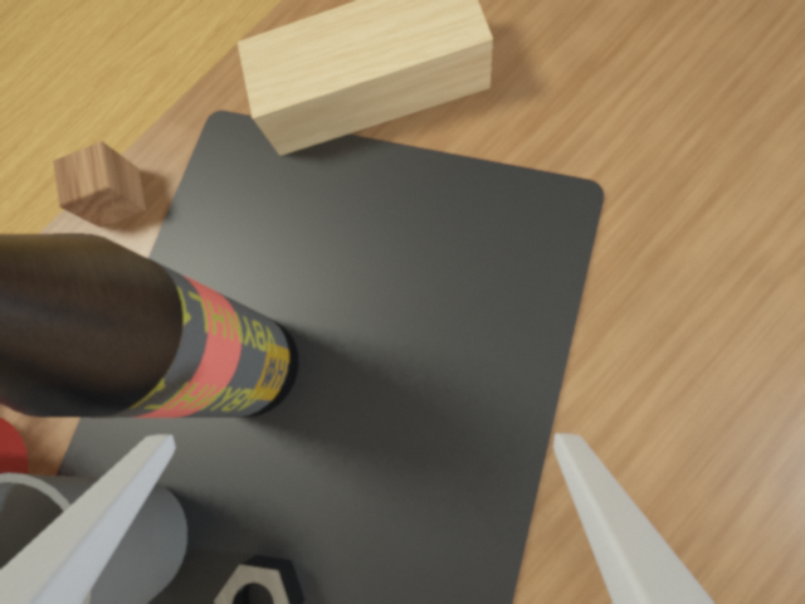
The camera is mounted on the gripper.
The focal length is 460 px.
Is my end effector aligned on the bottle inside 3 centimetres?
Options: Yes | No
No
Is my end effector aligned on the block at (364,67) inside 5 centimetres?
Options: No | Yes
No
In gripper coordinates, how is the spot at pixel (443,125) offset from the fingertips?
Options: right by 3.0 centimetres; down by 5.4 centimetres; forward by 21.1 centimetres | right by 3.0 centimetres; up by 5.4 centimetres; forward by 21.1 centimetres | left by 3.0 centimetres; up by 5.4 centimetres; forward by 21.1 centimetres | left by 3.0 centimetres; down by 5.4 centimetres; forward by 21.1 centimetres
right by 3.0 centimetres; up by 5.4 centimetres; forward by 21.1 centimetres
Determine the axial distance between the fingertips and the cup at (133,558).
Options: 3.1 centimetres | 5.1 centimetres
5.1 centimetres
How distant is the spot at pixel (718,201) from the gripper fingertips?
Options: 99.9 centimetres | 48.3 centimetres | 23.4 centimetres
23.4 centimetres
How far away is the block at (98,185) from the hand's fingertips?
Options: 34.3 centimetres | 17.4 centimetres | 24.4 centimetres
24.4 centimetres
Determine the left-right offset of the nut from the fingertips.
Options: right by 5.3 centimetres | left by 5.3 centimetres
left by 5.3 centimetres
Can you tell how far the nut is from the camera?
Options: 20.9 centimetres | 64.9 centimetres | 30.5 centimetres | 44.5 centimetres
20.9 centimetres
